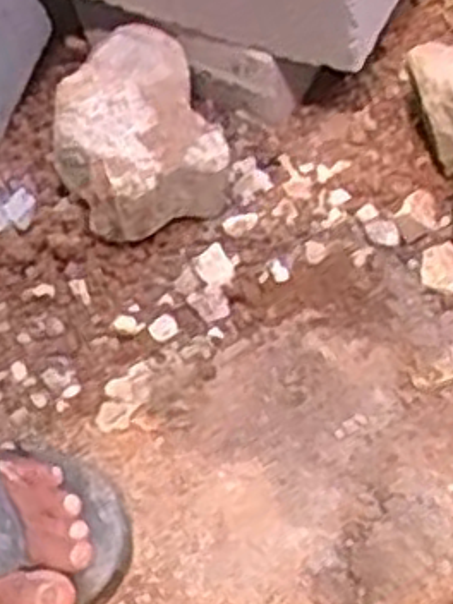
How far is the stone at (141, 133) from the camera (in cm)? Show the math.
Opposite edges: (116, 28), (206, 219)
Physical span ≈ 16.3 cm
Span in pixels = √((206 − 116)² + (219 − 28)²) = 211 px
Focal length ≈ 1100 px
Distance from the camera = focal length × physical span / span in pixels = 1100 × 16.3 / 211 = 85.0 cm
